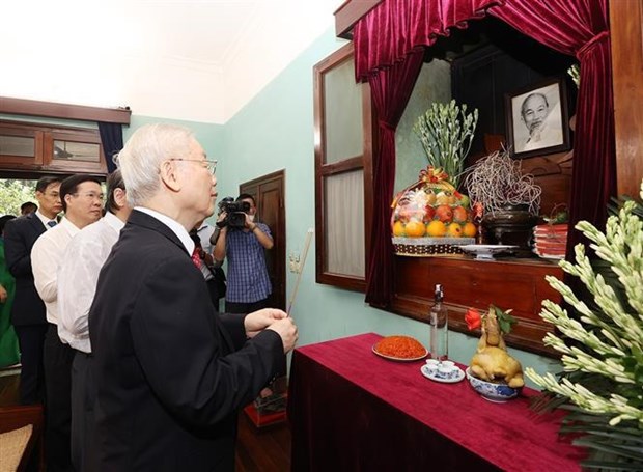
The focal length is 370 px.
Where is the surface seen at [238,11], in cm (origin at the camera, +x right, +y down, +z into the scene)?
(-82, -221, 364)

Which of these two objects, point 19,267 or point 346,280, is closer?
point 346,280

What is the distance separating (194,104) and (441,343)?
177 inches

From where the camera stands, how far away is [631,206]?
57 centimetres

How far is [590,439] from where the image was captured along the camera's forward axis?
1.96 feet

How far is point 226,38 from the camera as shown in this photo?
4188mm

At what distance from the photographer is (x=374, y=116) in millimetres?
1941

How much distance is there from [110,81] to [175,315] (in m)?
4.68

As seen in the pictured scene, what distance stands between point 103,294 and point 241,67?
13.1 ft

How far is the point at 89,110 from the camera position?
4.21 m

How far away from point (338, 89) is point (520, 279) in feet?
5.09

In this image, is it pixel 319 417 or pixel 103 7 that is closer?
pixel 319 417

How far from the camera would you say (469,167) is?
206cm

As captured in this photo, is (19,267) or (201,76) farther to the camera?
(201,76)

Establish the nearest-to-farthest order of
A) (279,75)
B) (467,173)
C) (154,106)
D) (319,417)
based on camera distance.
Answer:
1. (319,417)
2. (467,173)
3. (279,75)
4. (154,106)

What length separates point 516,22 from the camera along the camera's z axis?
125 centimetres

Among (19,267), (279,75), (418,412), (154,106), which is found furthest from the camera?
(154,106)

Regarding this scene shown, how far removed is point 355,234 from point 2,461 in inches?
78.0

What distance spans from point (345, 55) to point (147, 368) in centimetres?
197

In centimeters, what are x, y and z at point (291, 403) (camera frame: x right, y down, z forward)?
(-14, 78, 172)

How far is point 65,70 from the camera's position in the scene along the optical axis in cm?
419

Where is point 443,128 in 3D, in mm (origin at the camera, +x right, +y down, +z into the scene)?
(654, -579, 1985)

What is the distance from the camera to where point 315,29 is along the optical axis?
108 inches
